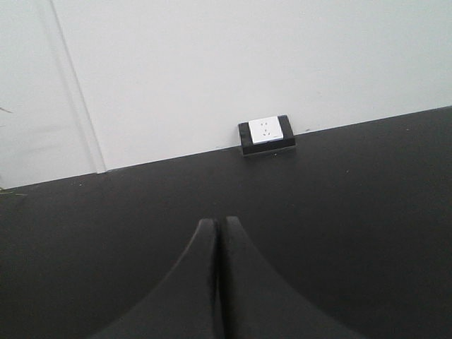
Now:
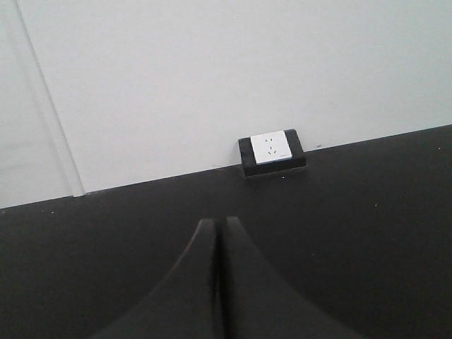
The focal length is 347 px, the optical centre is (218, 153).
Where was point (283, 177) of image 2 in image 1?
[275, 154]
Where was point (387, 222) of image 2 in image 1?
[354, 182]
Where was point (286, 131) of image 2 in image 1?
[279, 117]
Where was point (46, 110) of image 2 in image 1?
[75, 98]
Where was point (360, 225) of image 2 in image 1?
[333, 185]
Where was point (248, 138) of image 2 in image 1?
[247, 123]
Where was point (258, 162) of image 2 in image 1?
[254, 142]
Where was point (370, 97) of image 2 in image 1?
[351, 87]
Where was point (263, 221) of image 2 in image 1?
[257, 185]
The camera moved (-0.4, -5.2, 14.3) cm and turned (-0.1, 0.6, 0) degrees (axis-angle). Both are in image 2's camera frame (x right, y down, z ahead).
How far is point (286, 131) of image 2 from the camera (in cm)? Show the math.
In image 1: (279, 117)
Lens distortion: small
Without the rotation = (279, 117) rotated by (0.1, -0.6, 0) degrees = (275, 116)
Shift in y = 116 - 131 = -15 px
Pixels from centre = 116 - 153 = -37 px
Depth = (focal length * move down - pixels from centre * move ahead) / shift = (347 * (-5.2) - (-37) * 14.3) / (-15) = (-1804.4 - (-529.1)) / (-15) = -1275.3 / (-15) = 85.0 cm
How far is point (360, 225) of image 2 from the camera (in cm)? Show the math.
In image 1: (333, 185)
Lens distortion: small
Without the rotation = (333, 185) rotated by (0.1, -0.6, 0) degrees = (329, 184)
Shift in y = 184 - 225 = -41 px
Pixels from centre = 184 - 153 = 31 px
Depth = (focal length * move down - pixels from centre * move ahead) / shift = (347 * (-5.2) - 31 * 14.3) / (-41) = (-1804.4 - 443.3) / (-41) = -2247.7 / (-41) = 54.8 cm
